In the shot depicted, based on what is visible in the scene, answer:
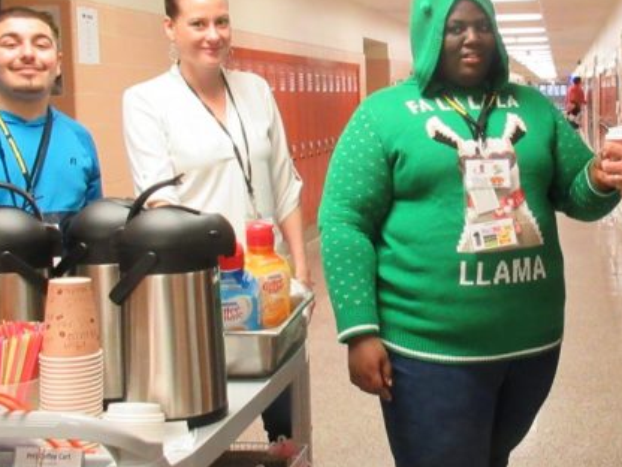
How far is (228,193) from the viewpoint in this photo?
2.40 meters

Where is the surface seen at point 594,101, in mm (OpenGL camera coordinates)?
(4902, 2294, -14544)

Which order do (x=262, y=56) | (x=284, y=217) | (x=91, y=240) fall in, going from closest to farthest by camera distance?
1. (x=91, y=240)
2. (x=284, y=217)
3. (x=262, y=56)

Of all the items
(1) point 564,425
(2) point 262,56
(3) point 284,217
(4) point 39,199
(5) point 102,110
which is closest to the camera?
(4) point 39,199

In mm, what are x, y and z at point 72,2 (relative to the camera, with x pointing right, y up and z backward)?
(-1160, 1146, -4487)

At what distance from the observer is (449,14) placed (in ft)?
5.53

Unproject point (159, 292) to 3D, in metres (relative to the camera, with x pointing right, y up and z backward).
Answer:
(-0.20, -0.08, -1.23)

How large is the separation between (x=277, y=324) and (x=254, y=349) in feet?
0.31

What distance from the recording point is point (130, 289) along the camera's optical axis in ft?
4.10

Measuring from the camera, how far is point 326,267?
5.76 feet

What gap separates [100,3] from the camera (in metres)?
4.75

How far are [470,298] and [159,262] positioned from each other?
2.23ft

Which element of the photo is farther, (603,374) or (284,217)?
(603,374)

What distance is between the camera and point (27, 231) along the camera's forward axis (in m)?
1.36

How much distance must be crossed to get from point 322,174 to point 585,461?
5323mm

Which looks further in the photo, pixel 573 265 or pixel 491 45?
pixel 573 265

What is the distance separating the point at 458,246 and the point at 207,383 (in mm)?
615

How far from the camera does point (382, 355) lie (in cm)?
171

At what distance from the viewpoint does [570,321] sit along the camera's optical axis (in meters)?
4.99

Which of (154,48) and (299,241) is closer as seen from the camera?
(299,241)

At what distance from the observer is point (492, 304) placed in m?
1.68

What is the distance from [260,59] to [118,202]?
17.6 feet

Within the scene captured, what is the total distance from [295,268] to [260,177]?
284 millimetres
